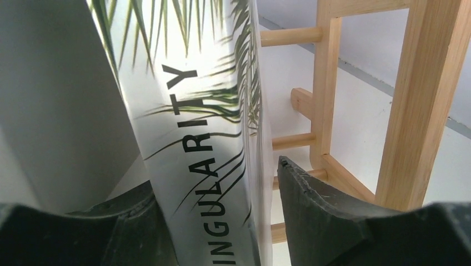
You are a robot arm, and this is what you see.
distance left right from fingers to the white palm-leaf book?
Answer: Left 1.3 centimeters
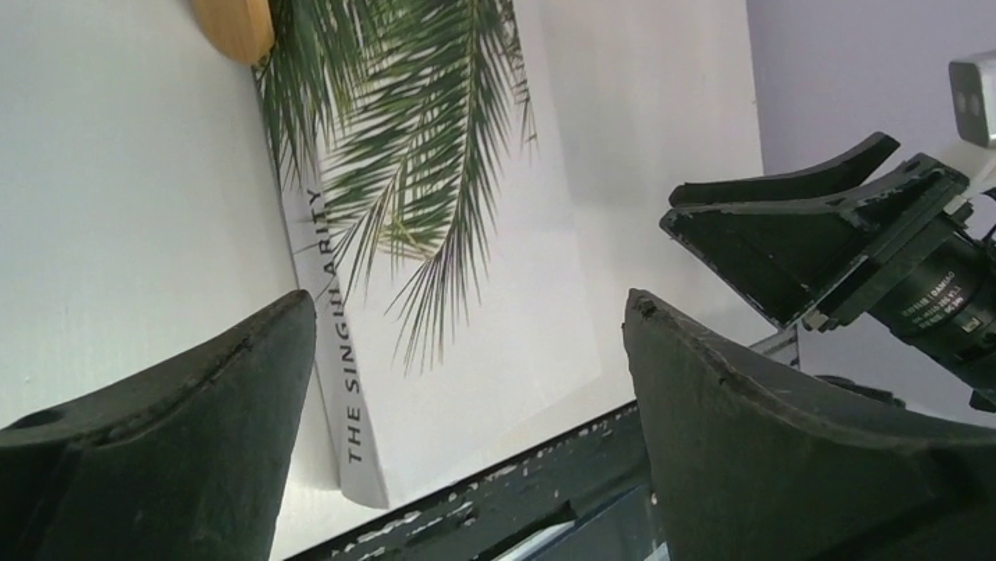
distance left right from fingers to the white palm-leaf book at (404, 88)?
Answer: Left 3.1 centimeters
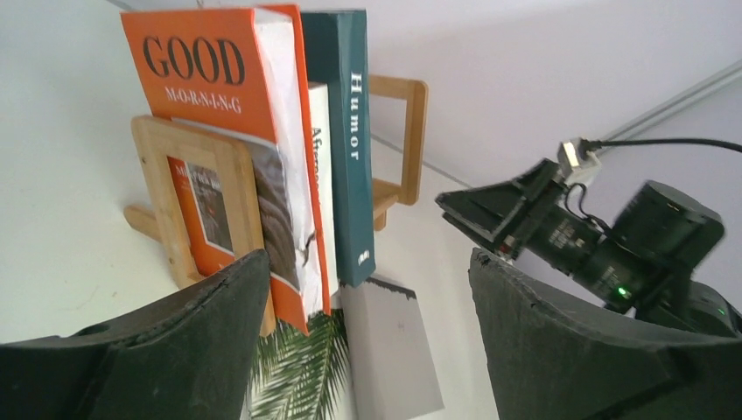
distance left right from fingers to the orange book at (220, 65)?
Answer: Left 10.8 centimeters
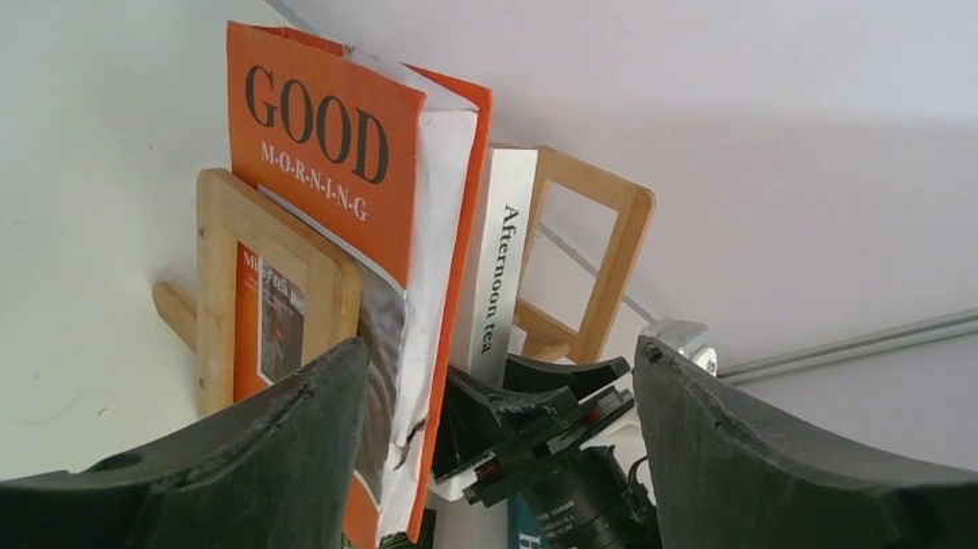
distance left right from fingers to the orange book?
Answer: Left 6.6 centimeters
